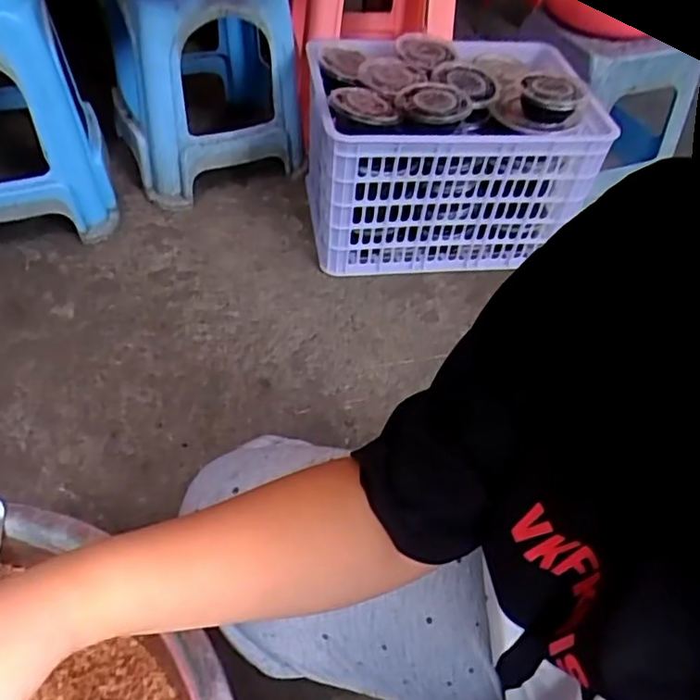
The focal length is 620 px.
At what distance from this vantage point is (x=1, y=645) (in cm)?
22.5

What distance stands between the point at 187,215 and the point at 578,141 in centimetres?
74.3

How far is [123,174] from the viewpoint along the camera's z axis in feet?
4.212

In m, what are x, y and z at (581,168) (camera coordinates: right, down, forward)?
(0.399, -0.313, 1.066)

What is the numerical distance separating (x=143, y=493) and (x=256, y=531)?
584mm

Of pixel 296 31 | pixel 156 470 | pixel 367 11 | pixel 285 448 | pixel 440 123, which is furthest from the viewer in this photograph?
pixel 367 11

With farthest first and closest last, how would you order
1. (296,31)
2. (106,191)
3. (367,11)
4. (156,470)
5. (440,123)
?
(367,11) → (106,191) → (296,31) → (440,123) → (156,470)

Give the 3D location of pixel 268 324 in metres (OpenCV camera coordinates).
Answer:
(-0.139, -0.044, 1.055)

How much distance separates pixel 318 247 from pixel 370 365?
273 mm

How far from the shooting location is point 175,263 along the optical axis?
1128 millimetres

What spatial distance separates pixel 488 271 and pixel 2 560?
95.2cm

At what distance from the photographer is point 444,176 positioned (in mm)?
1024

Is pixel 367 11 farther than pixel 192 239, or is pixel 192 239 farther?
pixel 367 11

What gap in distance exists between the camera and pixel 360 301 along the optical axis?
3.635 feet

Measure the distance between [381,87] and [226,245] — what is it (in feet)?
1.317

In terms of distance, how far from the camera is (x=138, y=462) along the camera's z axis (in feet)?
2.865

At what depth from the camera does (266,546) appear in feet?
1.014

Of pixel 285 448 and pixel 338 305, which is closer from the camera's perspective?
pixel 285 448

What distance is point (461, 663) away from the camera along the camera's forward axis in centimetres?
43.5

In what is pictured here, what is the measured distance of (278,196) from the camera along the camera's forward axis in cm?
130.0

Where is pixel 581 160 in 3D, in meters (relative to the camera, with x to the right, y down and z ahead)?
(0.395, -0.322, 1.051)

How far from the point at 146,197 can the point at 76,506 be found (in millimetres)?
691

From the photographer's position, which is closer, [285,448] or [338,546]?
[338,546]
